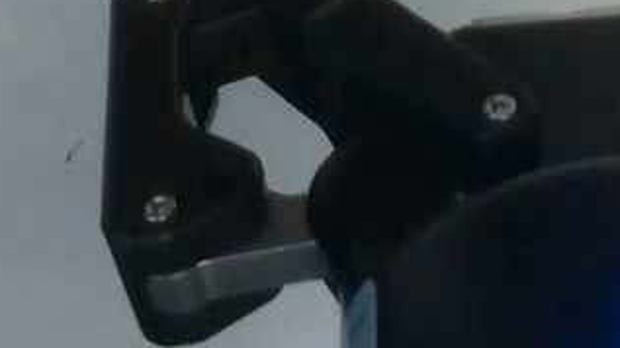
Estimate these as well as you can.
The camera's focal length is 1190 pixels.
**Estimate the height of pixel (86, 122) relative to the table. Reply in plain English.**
It's 0 mm up.

